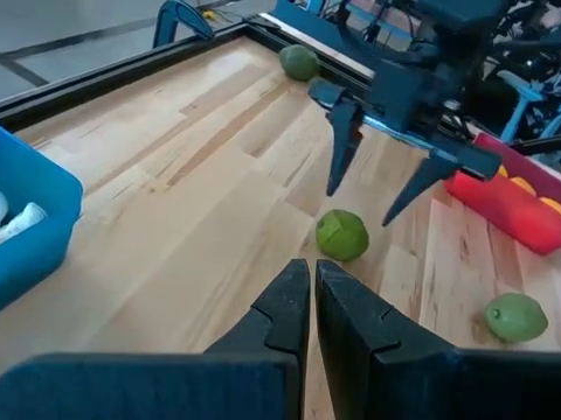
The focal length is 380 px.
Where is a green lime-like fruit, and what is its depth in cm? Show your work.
Location: (341, 235)
Opposite edges: (316, 235), (367, 235)
Size in pixels = 367 − 316 = 51 px
Real size ≈ 5.0 cm
Distance from the camera = focal length × real size ÷ size in pixels = 380 × 5.0 ÷ 51 = 37.3 cm
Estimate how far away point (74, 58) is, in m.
2.013
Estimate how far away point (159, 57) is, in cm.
49.8
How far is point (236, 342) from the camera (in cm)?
6.0
